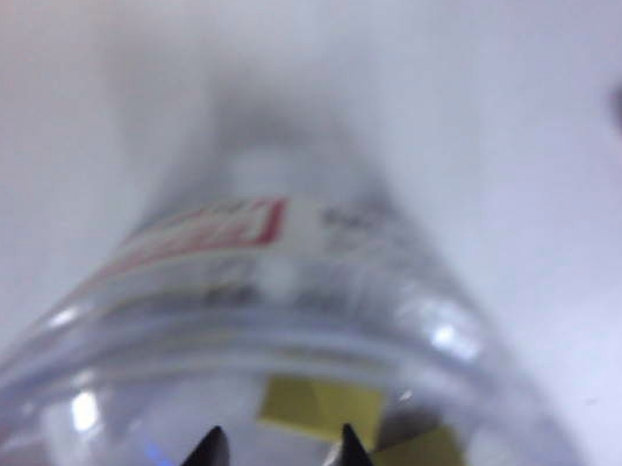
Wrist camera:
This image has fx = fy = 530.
- viewer distance to the point at [343, 119]: 11.0 centimeters
- depth at the point at [322, 37]: 10.5 centimeters
- Distance (the point at [464, 14], the point at [118, 222]): 8.4 centimeters
- camera range to the point at [581, 387]: 12.8 centimeters
- spatial distance the point at [112, 29] to the point at [537, 59]: 8.5 centimeters
- est. distance the point at [581, 387] to the point at [322, 37]: 10.3 centimeters
- the point at [464, 14] distance to camera: 10.3 centimeters
- the point at [537, 59] observed depth: 10.6 centimeters
